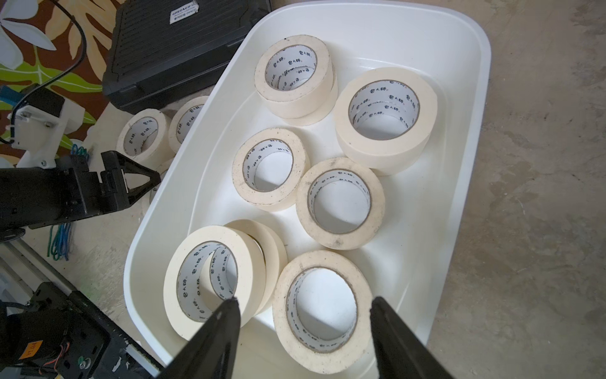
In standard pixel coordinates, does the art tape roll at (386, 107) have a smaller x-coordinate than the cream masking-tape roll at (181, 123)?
No.
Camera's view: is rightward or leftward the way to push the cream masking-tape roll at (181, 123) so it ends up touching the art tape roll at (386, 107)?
Rightward.
